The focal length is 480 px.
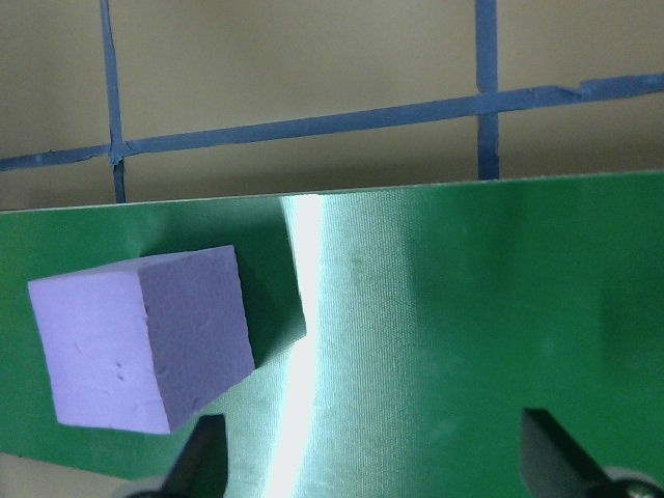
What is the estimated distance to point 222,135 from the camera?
0.301m

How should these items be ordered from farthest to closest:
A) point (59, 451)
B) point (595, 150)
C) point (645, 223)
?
point (59, 451)
point (595, 150)
point (645, 223)

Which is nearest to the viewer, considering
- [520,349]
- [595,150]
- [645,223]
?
[645,223]

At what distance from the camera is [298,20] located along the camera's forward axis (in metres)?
0.274

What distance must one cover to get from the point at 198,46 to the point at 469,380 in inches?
9.91

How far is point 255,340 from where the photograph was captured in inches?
8.90

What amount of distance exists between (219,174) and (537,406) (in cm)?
22.2

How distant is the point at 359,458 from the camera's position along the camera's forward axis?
21.2 cm

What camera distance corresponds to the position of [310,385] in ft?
0.715

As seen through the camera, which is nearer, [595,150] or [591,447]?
[591,447]

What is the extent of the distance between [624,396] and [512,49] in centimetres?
16.4

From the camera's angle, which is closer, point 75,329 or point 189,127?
point 75,329

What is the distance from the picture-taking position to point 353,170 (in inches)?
10.72

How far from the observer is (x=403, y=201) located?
0.631 feet

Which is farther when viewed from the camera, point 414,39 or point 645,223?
point 414,39

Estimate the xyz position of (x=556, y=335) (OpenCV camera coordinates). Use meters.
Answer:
(0.082, 0.033, 0.179)

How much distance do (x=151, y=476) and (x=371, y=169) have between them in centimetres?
20.5

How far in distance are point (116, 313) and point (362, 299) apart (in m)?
0.097

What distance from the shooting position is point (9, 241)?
28.0 cm

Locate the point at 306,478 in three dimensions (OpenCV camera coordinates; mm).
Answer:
(-14, 107, 222)

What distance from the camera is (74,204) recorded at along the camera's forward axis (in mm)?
355

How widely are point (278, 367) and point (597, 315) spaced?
0.135 m

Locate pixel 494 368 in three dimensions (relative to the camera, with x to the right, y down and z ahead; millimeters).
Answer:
(62, 47, 188)
